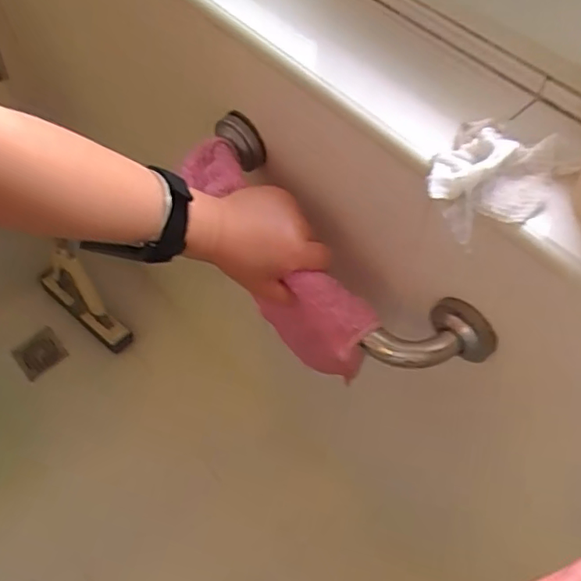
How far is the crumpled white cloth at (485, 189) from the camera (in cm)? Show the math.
Opposite edges: (426, 178), (550, 178)
Real size ~ 8.1 cm
Size in pixels = 550 - 426 = 124 px
Focal length ~ 580 px
Distance from the camera = focal length * real size / size in pixels = 580 * 8.1 / 124 = 37.9 cm
